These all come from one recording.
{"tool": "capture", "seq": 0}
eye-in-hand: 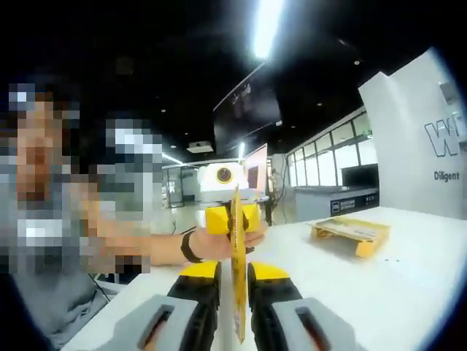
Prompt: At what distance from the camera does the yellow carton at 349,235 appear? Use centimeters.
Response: 28.0 cm.

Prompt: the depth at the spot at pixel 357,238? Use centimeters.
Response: 25.2 cm.

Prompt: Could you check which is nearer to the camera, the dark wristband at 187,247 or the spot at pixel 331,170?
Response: The dark wristband at 187,247.

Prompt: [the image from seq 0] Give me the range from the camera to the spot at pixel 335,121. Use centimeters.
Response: 315.2 cm.

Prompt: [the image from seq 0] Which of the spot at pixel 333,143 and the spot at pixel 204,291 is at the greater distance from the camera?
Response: The spot at pixel 333,143.

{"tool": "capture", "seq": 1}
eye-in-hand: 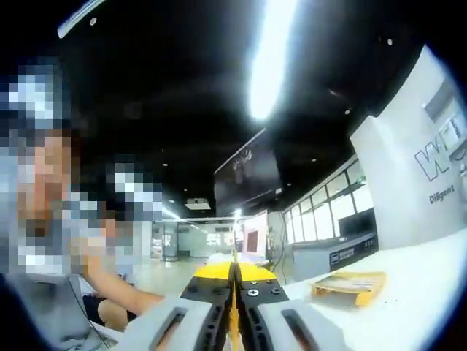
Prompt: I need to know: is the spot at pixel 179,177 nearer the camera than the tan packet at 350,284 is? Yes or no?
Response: No.

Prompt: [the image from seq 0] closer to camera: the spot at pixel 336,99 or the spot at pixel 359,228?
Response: The spot at pixel 359,228.

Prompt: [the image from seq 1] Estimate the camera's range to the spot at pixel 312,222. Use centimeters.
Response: 482.3 cm.

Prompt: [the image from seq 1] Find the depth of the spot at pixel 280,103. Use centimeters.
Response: 187.7 cm.

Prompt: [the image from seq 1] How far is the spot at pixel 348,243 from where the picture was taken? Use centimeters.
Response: 173.5 cm.

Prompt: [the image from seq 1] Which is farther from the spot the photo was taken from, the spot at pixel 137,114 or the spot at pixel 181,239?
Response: The spot at pixel 181,239.

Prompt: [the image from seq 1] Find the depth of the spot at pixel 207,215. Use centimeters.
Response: 527.8 cm.

